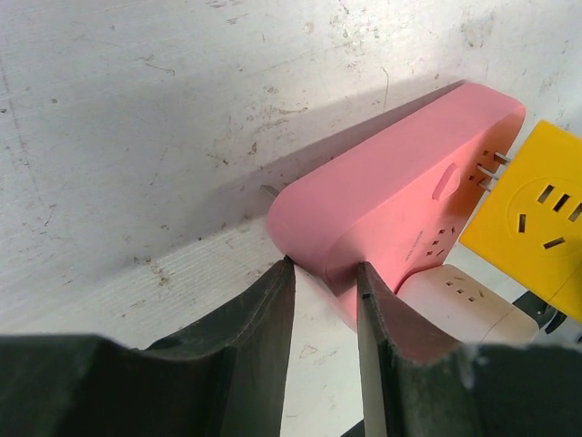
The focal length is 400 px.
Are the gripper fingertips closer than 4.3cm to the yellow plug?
No
